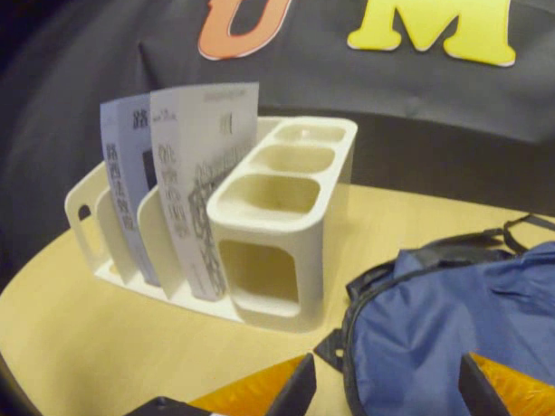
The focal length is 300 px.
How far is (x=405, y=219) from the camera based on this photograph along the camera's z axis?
0.543 meters

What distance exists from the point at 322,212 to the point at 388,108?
49.3cm

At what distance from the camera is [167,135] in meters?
0.264

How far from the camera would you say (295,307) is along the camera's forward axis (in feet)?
0.990

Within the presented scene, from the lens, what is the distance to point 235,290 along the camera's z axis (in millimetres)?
320

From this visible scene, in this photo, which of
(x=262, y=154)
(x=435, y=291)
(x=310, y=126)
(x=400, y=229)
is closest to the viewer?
(x=435, y=291)

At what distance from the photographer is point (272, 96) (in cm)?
73.2

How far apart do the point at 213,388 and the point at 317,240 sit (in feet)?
0.692

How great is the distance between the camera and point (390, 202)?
0.622m

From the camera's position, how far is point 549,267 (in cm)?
27.4

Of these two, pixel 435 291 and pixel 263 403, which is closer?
pixel 263 403

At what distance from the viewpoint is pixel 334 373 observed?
25.3 centimetres

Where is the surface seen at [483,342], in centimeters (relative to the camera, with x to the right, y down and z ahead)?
(18.6, 14.2, 20.2)

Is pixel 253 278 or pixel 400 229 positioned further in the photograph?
pixel 400 229

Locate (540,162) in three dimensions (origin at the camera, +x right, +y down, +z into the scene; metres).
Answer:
(0.546, -0.146, 0.458)

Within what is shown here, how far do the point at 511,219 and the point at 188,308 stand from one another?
0.656 meters

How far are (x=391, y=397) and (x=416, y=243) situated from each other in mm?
329
